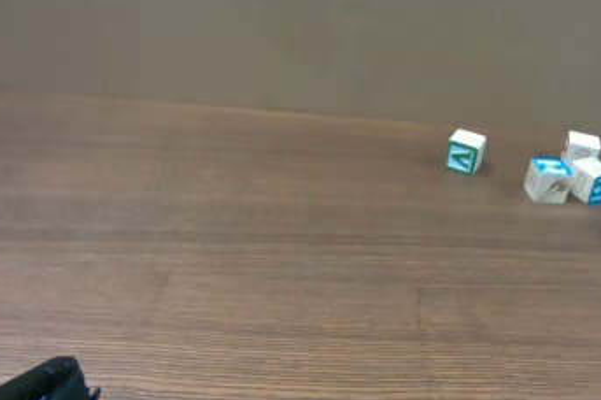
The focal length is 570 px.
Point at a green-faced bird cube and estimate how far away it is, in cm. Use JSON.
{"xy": [549, 176], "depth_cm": 49.8}
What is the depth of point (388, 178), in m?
0.517
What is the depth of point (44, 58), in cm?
58.4
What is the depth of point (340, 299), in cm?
36.9
